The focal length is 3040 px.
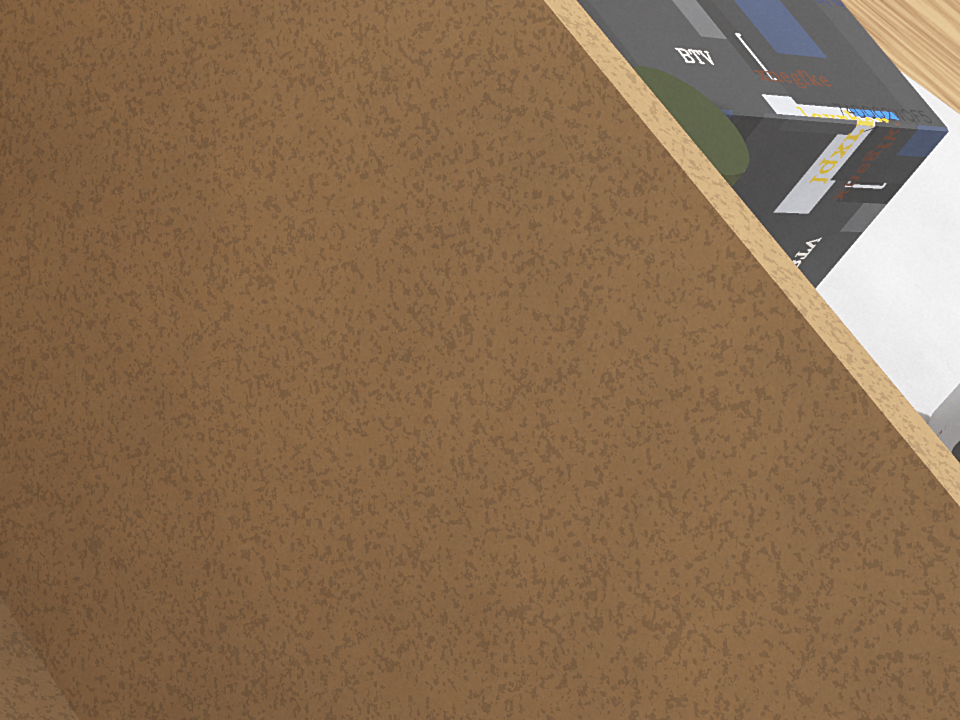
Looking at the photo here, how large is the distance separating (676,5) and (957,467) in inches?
13.96

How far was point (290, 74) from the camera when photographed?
1.681 ft

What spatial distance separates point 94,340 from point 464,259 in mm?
89

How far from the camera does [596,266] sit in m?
0.47

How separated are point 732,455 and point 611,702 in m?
0.05

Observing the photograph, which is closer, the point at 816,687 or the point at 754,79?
the point at 816,687

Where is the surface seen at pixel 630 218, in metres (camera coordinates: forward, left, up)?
(0.468, -0.023, 0.022)

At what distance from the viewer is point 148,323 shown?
0.54m

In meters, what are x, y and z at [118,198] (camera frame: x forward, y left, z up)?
(0.541, 0.064, 0.029)

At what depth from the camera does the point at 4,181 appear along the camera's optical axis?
1.838ft

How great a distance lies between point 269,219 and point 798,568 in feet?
0.39

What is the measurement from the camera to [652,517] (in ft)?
1.54

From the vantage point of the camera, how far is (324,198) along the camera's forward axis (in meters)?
0.51

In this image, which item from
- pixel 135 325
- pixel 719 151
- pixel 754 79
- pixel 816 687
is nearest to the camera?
pixel 816 687

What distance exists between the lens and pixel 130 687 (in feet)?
1.79

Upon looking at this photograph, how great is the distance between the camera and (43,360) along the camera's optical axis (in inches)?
21.89

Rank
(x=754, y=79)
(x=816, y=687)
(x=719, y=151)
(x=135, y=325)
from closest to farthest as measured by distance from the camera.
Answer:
(x=816, y=687), (x=135, y=325), (x=719, y=151), (x=754, y=79)

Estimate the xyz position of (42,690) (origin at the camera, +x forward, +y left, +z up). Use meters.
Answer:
(0.555, 0.080, -0.060)

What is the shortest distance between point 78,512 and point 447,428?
0.09 m

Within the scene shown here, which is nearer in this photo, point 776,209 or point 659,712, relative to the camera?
point 659,712

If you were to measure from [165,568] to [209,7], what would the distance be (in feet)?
0.33

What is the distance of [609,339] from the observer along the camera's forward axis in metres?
0.47
